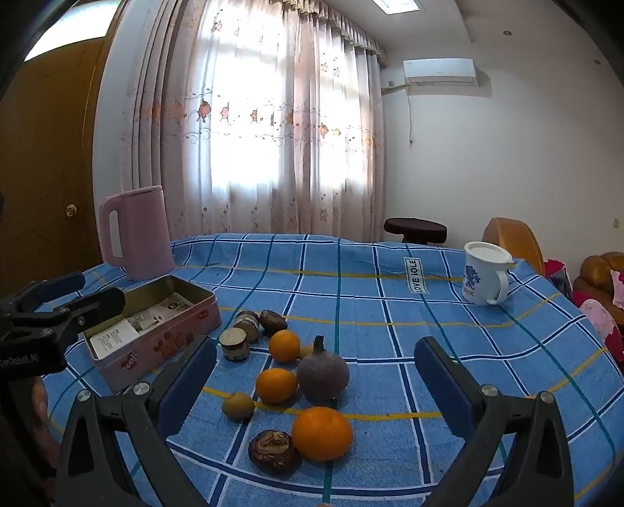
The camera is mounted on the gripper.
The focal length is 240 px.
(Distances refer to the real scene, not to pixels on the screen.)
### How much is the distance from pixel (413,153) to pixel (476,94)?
1.06 metres

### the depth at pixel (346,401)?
0.21 metres

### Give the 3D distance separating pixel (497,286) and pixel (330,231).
1.67 metres

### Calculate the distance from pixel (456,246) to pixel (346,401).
2.47 metres

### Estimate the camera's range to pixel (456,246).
2.18 metres

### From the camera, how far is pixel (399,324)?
0.32 metres

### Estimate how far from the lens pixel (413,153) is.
2.22 metres

